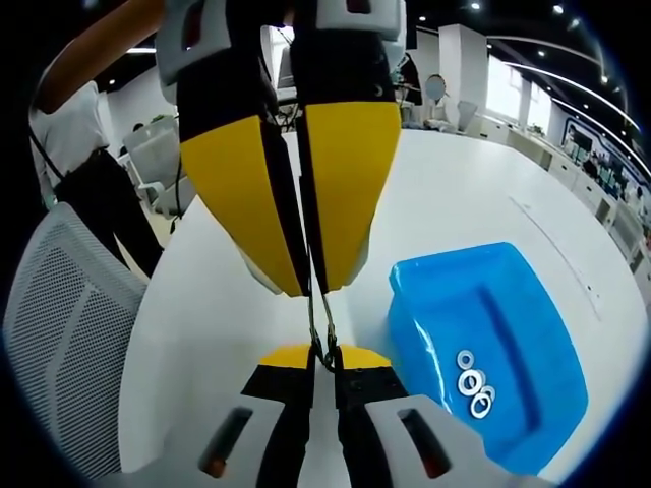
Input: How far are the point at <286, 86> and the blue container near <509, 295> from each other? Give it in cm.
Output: 93.3 cm
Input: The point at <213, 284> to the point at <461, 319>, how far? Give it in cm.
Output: 22.3 cm
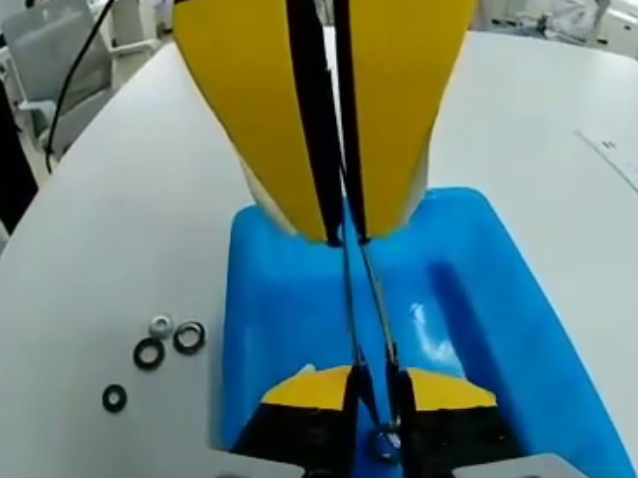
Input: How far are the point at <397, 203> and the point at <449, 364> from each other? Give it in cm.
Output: 12.7 cm
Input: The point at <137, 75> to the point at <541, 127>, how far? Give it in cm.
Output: 58.8 cm
